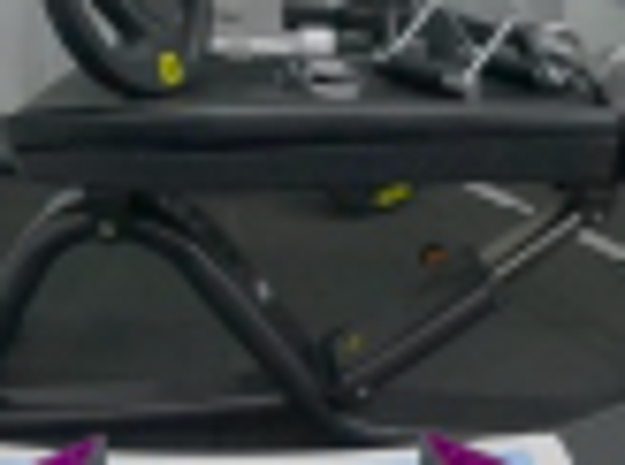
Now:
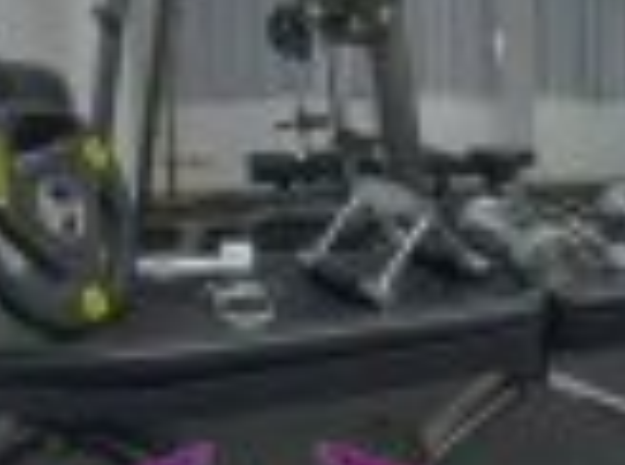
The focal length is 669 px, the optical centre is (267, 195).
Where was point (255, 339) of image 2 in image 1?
[342, 109]
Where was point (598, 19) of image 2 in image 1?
out of view
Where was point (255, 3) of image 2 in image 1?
out of view
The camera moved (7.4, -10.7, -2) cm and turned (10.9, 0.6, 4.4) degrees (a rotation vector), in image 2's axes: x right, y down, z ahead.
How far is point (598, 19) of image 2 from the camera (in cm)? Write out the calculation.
Match in image 1: out of view, so can't triangulate
Depth by eye ~ 446.6 cm
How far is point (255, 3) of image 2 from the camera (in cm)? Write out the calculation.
Match in image 1: out of view, so can't triangulate
Depth by eye ~ 426.9 cm
